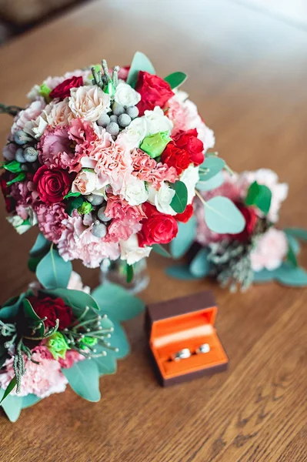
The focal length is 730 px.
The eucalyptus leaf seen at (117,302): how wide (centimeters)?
About 2.9 centimetres

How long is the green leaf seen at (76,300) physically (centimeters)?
About 4.8 centimetres

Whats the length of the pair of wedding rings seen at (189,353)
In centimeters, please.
About 3.7 centimetres

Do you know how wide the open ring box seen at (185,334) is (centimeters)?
About 6.3 centimetres

